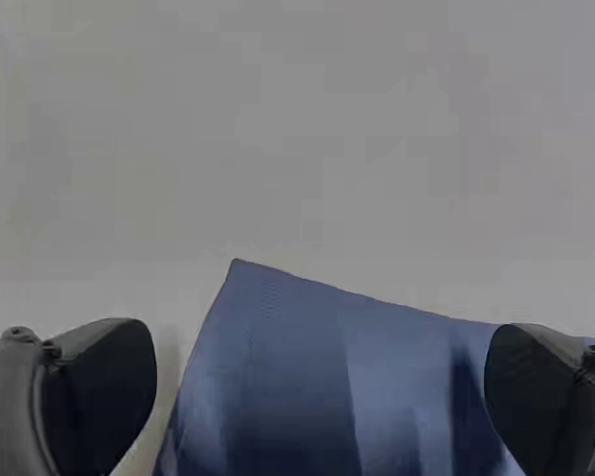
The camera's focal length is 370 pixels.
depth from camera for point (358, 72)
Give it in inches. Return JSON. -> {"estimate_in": 7.7}
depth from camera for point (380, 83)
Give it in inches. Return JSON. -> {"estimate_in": 7.5}
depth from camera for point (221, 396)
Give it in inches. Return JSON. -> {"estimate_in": 5.2}
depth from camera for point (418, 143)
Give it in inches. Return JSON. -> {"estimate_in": 7.0}
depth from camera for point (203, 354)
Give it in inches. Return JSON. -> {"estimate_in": 5.5}
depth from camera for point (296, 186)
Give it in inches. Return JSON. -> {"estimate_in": 6.6}
